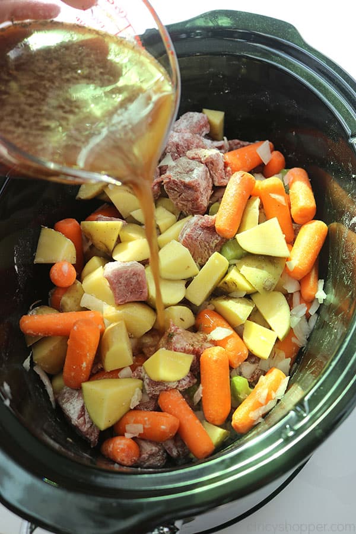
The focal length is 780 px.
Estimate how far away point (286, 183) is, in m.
0.609
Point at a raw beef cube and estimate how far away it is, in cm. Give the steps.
Position in the image: (188, 186)
Edge pixels: (178, 159), (200, 213)
Span in pixels = √((200 − 178)² + (213 − 159)²) = 58 px
True span ≈ 4.4 cm
Distance from the camera = focal length × true span ÷ span in pixels = 780 × 4.4 ÷ 58 = 59.2 cm
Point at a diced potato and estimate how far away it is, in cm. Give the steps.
Position in the image: (109, 399)
Edge pixels: (89, 413), (139, 380)
Span in pixels = √((139 − 89)² + (413 − 380)²) = 60 px
True span ≈ 4.1 cm
Distance from the camera = focal length × true span ÷ span in pixels = 780 × 4.1 ÷ 60 = 53.3 cm
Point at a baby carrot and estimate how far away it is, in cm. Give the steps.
Position in the image: (57, 323)
Edge pixels: (19, 327), (102, 318)
Span in pixels = √((102 − 19)² + (327 − 318)²) = 83 px
True span ≈ 5.8 cm
Distance from the camera = focal length × true span ÷ span in pixels = 780 × 5.8 ÷ 83 = 54.5 cm
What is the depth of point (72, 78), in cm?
48.1
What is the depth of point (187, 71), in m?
0.612
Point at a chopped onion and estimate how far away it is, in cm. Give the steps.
Position in the image: (45, 384)
Edge pixels: (37, 365), (55, 406)
Span in pixels = √((55 − 37)² + (406 − 365)²) = 45 px
True span ≈ 3.1 cm
Distance from the camera = focal length × true span ÷ span in pixels = 780 × 3.1 ÷ 45 = 53.7 cm
